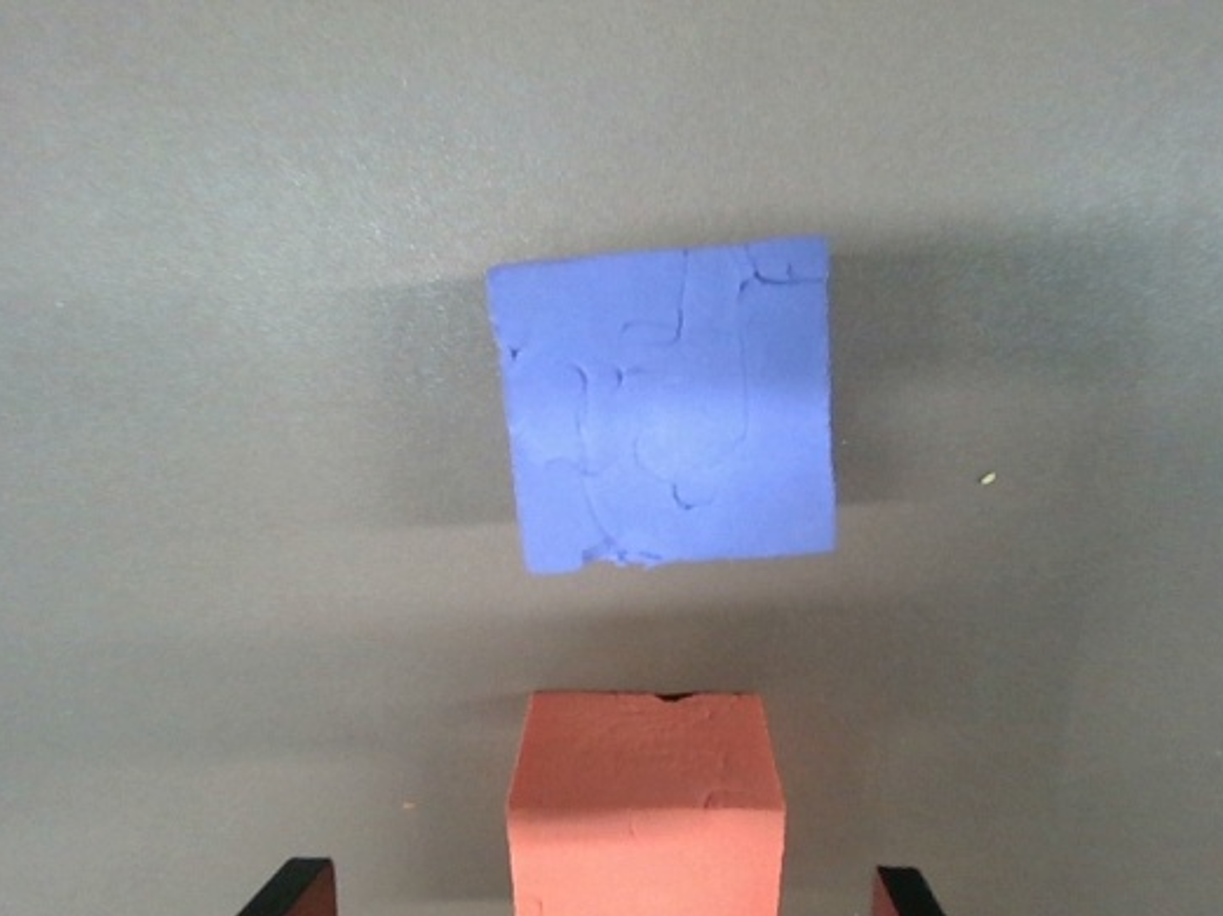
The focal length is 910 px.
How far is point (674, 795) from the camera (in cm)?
20.3
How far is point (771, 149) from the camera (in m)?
0.210
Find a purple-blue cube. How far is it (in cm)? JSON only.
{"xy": [667, 405], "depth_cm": 17.0}
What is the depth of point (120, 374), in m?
0.224
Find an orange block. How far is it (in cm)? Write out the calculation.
Position in the image: (644, 870)
Edge pixels: (510, 861), (782, 861)
Size in pixels = 782 - 510 = 272 px
True size: about 6.0 cm
Distance from the camera = focal length * true size / size in pixels = 910 * 6.0 / 272 = 20.1 cm
